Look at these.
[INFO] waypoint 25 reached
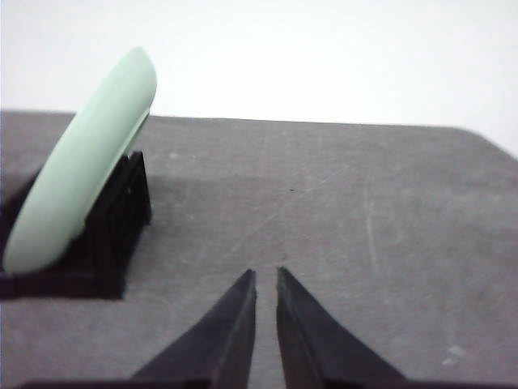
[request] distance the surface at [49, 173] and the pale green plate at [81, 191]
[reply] 0.022 m.
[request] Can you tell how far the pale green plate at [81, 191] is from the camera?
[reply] 0.226 m.
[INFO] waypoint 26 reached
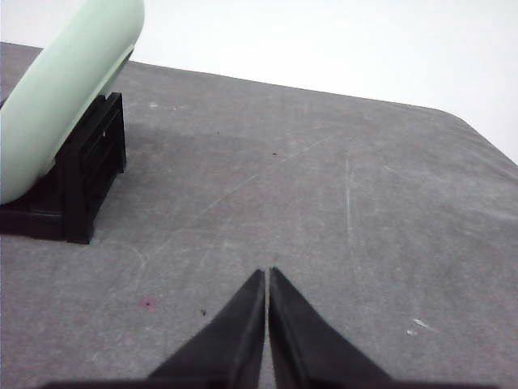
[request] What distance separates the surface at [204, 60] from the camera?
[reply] 0.664 m.
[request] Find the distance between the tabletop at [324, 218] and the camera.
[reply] 0.358 m.
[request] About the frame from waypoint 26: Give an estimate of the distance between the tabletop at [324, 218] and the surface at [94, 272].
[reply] 0.206 m.
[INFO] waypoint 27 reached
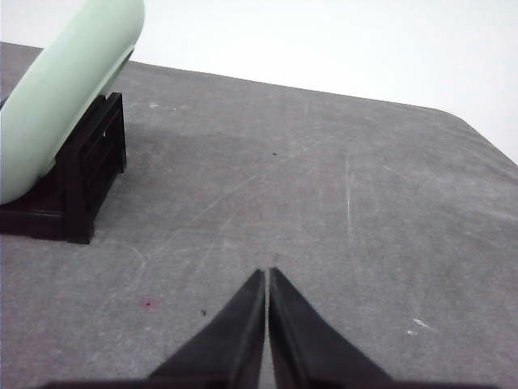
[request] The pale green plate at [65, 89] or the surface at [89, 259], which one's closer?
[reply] The pale green plate at [65, 89].
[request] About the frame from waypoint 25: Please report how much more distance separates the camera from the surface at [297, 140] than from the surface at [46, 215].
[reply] 0.403 m.
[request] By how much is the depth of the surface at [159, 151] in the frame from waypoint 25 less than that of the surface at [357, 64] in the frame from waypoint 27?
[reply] 0.109 m.
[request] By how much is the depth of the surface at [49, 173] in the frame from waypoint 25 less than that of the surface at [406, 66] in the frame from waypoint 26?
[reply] 0.457 m.
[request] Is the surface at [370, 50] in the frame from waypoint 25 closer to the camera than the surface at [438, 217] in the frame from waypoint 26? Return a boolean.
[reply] False
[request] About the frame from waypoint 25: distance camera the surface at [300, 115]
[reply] 0.706 m.
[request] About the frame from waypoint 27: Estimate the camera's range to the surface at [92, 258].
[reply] 0.270 m.
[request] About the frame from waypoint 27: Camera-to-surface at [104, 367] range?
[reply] 0.206 m.
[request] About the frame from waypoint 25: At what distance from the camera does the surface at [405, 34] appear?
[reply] 0.635 m.
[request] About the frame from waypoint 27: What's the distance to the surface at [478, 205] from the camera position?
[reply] 0.430 m.
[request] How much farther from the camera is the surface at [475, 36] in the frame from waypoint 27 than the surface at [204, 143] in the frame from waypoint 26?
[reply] 0.191 m.
